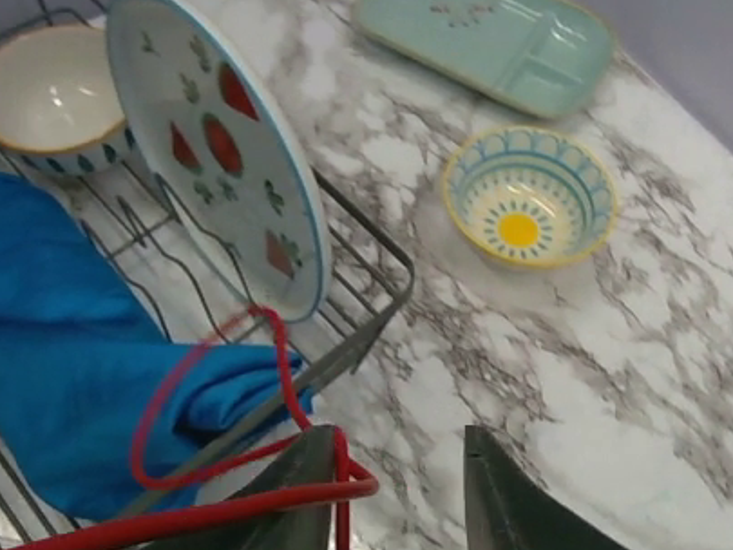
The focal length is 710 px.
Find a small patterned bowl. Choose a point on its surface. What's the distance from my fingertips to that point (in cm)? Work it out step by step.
Where the fingertips would meet: at (397, 443), depth ≈ 14.9 cm
Small patterned bowl: at (533, 199), depth ≈ 55.0 cm
Ahead = object depth - fingertip depth = 55.0 - 14.9 = 40.1 cm
Right of the fingertips ≈ 8.8 cm
Down from the fingertips ≈ -13.5 cm
Straight-line distance = √(ahead² + right² + down²) = √(40.1² + 8.8² + (-13.5)²) = 43.2 cm
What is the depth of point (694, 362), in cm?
51.7
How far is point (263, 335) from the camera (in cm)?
48.7
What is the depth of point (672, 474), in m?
0.479
